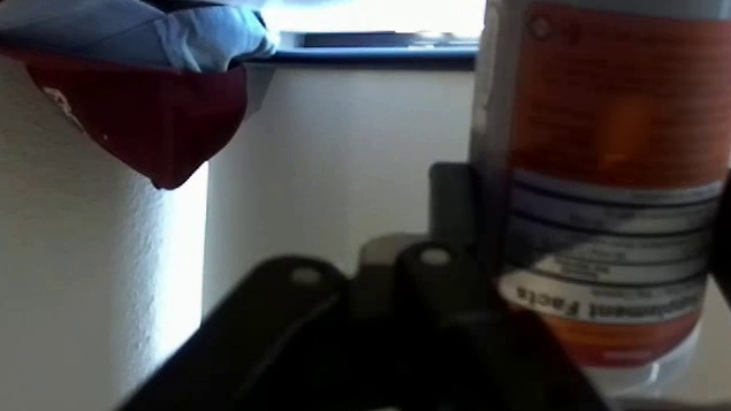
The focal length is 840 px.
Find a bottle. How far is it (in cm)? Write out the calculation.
Pixel: (629, 91)
Endpoints: (470, 144), (727, 174)
Span in the image = √((727 - 470)² + (174 - 144)²) = 259 px
Actual span ≈ 4.7 cm
Depth = focal length · actual span / span in the image = 840 · 4.7 / 259 = 15.2 cm
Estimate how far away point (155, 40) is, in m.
0.70
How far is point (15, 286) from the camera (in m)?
0.80
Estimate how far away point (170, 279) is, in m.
0.92
